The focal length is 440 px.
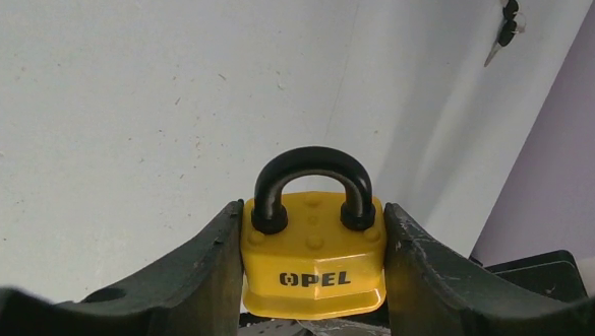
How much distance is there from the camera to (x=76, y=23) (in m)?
0.260

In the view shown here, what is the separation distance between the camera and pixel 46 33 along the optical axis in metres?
0.253

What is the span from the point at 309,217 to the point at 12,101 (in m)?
0.215

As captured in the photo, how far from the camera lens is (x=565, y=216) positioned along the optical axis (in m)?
0.681

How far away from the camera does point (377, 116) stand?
44.8 cm

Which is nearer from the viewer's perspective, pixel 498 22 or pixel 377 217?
pixel 377 217

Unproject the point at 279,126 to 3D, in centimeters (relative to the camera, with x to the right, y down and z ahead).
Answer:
(-1.4, -3.6, 38.2)

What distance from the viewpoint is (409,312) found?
0.099 m

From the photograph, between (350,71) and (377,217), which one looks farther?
(350,71)

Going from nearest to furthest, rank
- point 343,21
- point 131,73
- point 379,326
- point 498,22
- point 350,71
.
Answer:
point 379,326
point 131,73
point 343,21
point 350,71
point 498,22

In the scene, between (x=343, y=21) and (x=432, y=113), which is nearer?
(x=343, y=21)

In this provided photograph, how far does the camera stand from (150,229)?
1.164 ft

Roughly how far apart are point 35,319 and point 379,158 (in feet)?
1.496

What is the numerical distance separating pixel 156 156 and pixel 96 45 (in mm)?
89

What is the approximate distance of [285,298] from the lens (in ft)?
0.455

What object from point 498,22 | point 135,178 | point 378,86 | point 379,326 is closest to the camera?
point 379,326

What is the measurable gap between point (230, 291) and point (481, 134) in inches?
21.97

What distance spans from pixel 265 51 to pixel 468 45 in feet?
0.872

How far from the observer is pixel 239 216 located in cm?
13.1

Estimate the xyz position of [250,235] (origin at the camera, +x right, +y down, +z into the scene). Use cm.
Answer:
(-1.4, 2.0, 13.3)

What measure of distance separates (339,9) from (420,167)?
0.817 feet

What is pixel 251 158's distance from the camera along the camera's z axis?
0.381 m

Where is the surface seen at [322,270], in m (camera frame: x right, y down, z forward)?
(0.008, 0.031, 0.131)
